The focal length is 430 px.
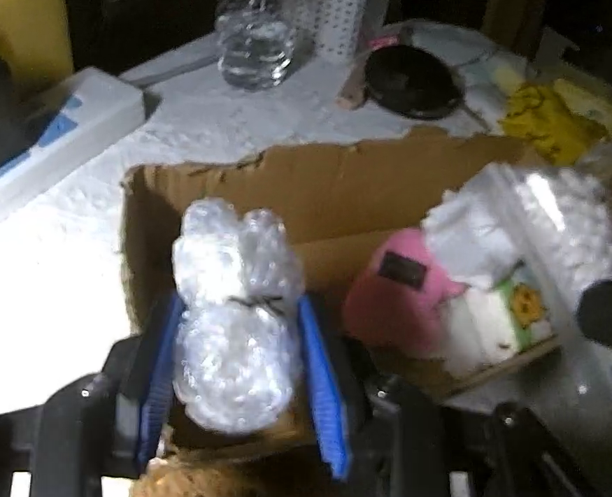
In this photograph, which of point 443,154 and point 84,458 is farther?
point 443,154

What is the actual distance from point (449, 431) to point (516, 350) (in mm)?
145

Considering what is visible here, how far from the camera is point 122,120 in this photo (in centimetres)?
28.1

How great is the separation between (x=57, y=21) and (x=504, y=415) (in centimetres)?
33.3

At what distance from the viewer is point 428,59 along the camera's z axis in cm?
36.2

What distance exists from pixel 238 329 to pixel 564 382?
0.778 feet

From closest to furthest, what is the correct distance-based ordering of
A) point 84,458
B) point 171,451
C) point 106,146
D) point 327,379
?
point 84,458, point 327,379, point 171,451, point 106,146

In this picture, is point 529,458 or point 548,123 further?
point 548,123

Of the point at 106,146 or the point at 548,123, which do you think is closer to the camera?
the point at 106,146

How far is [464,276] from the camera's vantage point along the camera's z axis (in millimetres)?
211

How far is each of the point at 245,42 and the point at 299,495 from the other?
324 mm

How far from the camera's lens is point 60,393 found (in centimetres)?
7.0

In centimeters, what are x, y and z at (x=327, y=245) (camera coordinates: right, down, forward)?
(1.3, -0.2, 25.9)

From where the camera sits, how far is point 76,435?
0.061 m

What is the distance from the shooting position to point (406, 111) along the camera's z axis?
13.90 inches

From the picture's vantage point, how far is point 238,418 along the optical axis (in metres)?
0.088

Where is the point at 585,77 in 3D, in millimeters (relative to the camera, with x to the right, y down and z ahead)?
(329, -177, 386)

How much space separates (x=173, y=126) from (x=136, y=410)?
278 mm

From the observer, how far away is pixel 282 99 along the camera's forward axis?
0.358 metres

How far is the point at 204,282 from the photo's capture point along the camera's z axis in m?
0.111

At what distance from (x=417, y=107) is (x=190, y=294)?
0.302 m

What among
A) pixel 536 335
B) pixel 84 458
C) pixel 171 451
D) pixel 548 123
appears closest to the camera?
pixel 84 458

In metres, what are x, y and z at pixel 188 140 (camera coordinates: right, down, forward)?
(-0.086, -0.080, 0.302)
